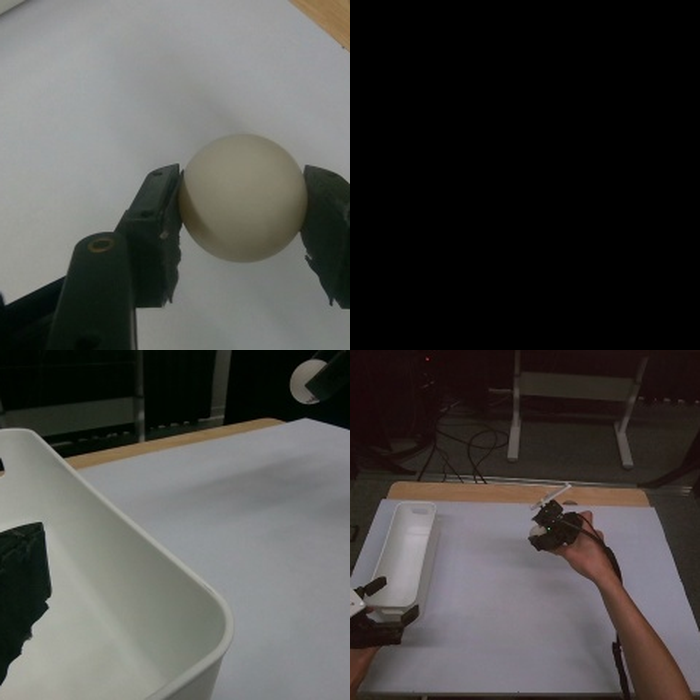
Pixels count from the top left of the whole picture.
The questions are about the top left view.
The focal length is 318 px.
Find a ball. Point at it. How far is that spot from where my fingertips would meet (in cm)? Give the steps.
Where the fingertips would meet: pixel (234, 198), depth ≈ 11.2 cm
Ball: pixel (241, 197), depth ≈ 8.9 cm
Ahead = object depth - fingertip depth = 8.9 - 11.2 = -2.3 cm
Right of the fingertips ≈ 0.0 cm
Down from the fingertips ≈ -0.2 cm
Total distance = sqrt(ahead^2 + right^2 + down^2) = sqrt((-2.3)^2 + 0.0^2 + (-0.2)^2) = 2.3 cm
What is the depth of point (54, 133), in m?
0.241
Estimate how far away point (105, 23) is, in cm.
27.5
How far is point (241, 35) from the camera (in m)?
0.286
